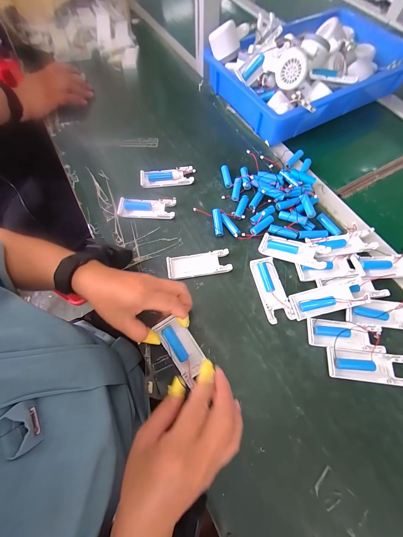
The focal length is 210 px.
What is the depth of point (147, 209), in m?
0.400
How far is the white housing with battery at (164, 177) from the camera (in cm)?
43.8
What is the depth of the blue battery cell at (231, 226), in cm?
38.7
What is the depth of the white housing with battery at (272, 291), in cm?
34.2
